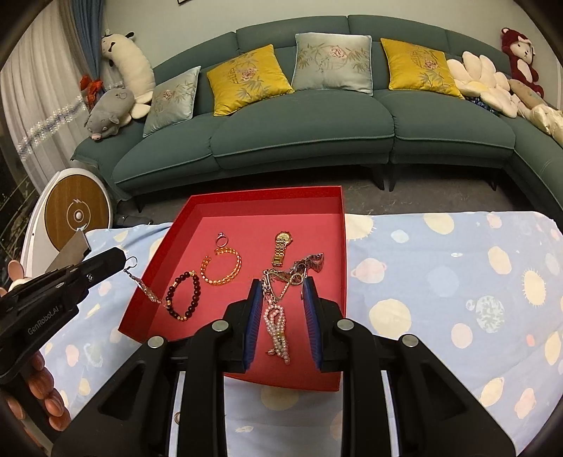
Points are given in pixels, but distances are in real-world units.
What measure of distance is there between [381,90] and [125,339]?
1.24 metres

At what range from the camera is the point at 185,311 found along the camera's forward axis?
0.24m

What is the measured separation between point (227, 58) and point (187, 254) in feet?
4.39

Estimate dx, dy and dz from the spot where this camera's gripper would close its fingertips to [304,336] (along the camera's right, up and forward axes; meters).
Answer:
(0.022, -0.072, 0.066)

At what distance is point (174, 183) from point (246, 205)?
0.79 m

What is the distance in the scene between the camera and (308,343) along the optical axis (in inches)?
7.44

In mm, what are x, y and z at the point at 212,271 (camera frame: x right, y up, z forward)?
(-92, -58, 275)

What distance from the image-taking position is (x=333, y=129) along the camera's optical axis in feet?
2.19

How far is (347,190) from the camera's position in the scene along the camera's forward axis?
0.93 m

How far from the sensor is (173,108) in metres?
0.98

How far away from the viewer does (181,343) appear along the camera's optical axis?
6.9 centimetres

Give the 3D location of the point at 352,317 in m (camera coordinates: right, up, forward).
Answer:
(0.072, -0.091, 0.197)

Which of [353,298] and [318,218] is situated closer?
[353,298]

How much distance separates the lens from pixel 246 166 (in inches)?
32.59

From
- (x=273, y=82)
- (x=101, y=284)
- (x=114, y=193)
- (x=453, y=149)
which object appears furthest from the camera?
(x=114, y=193)

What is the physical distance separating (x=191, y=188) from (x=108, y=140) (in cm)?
64.3

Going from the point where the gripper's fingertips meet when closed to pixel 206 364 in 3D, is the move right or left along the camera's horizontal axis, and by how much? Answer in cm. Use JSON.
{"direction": "left", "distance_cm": 2.4}

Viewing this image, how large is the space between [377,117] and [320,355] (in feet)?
2.58

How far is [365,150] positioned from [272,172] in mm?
579

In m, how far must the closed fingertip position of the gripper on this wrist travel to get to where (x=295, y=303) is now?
0.11

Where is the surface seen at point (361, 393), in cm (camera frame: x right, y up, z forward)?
(2.1, -4.4, 4.2)

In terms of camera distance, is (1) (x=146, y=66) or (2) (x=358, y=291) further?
(1) (x=146, y=66)

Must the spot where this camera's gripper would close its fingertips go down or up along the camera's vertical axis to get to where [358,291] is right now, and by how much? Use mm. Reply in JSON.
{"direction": "down", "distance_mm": 32}

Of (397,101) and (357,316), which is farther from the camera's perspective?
(397,101)

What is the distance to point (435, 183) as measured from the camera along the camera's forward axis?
84.7 cm

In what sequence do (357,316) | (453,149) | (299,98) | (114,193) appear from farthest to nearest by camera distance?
(114,193), (299,98), (453,149), (357,316)

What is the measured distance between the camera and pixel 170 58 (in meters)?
1.05
